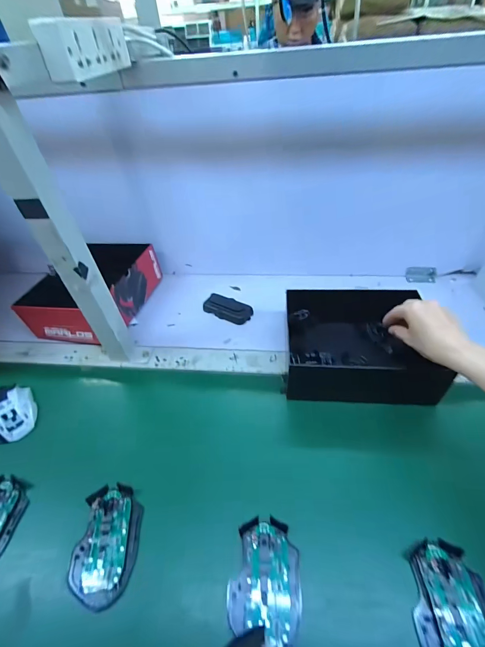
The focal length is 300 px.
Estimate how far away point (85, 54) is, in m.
0.343
